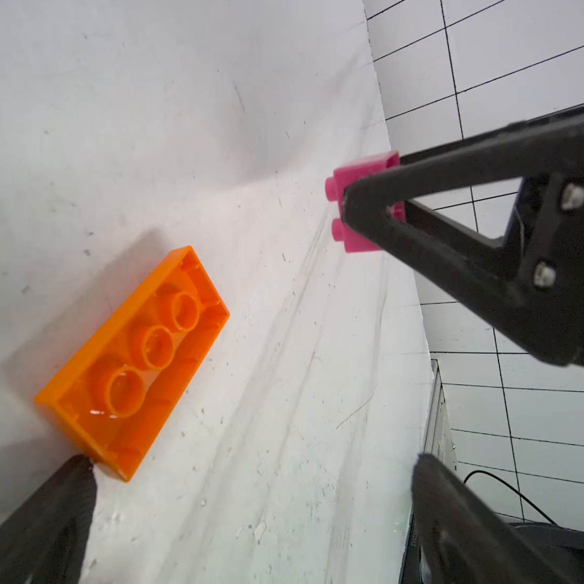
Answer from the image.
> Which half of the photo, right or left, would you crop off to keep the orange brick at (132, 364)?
Right
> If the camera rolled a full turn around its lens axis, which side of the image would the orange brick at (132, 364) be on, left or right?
Left
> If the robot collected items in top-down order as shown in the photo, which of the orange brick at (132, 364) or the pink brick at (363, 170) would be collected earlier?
The pink brick
